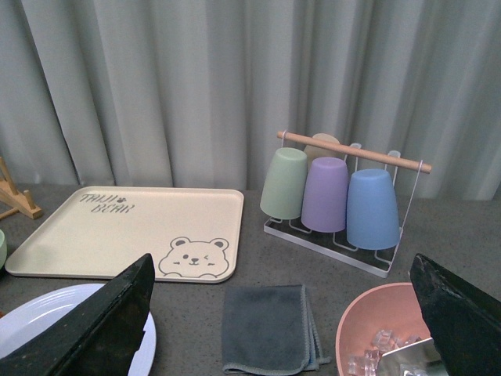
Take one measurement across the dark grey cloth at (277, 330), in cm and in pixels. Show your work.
Physical span ≈ 12.3 cm
Endpoints: (221, 332), (315, 330)
Span in the image = √((315 − 221)² + (332 − 330)²) = 94 px
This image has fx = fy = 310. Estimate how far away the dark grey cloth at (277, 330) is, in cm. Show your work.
Depth = focal length × physical span / span in the image = 310 × 12.3 / 94 = 40.6 cm
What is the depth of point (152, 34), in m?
0.589
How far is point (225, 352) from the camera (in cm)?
38.3
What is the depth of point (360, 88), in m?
0.662
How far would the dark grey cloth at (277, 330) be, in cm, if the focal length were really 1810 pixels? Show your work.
Depth = focal length × physical span / span in the image = 1810 × 12.3 / 94 = 236.8 cm
